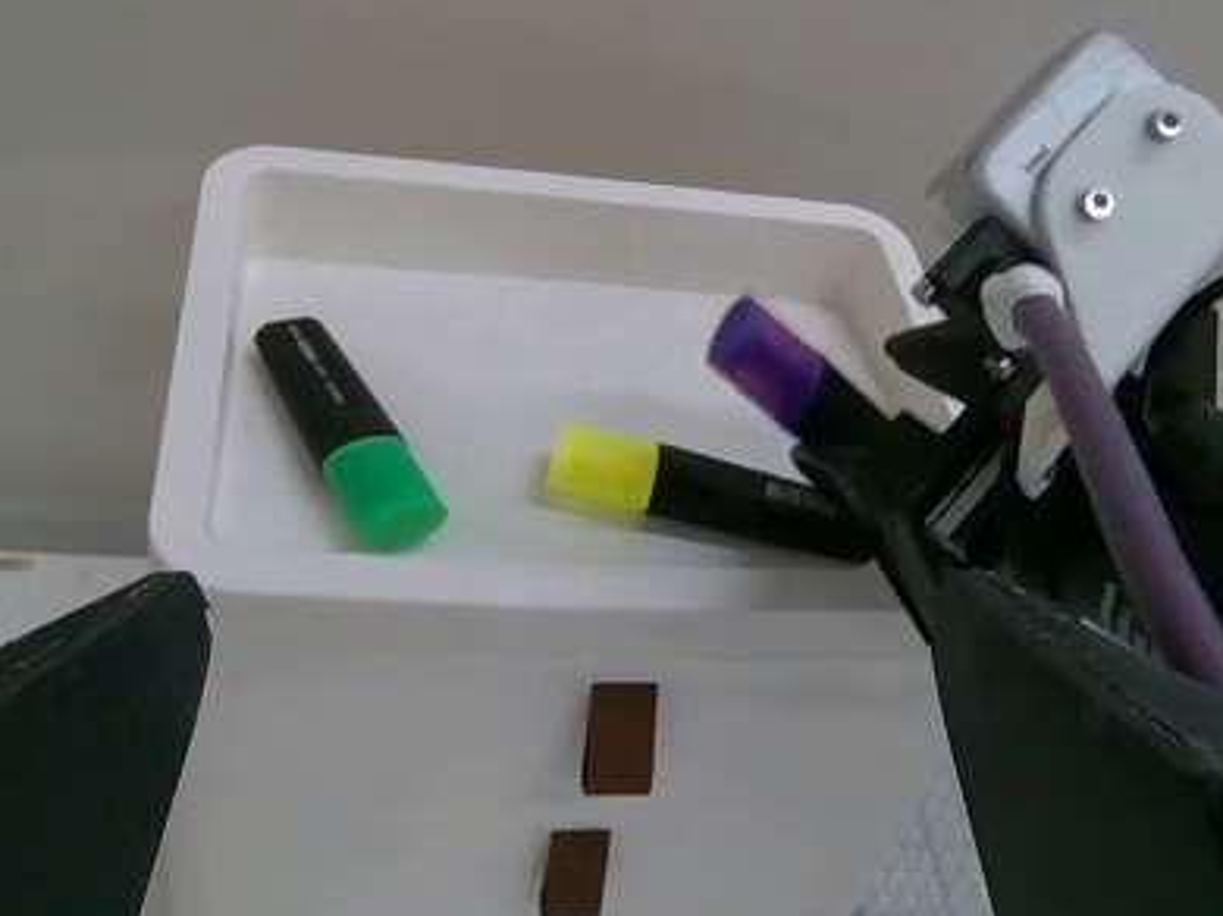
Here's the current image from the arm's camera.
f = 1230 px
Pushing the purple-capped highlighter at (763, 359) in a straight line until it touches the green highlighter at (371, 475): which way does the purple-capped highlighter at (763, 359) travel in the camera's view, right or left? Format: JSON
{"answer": "left"}
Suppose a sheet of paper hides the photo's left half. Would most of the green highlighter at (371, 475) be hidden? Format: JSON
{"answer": "yes"}
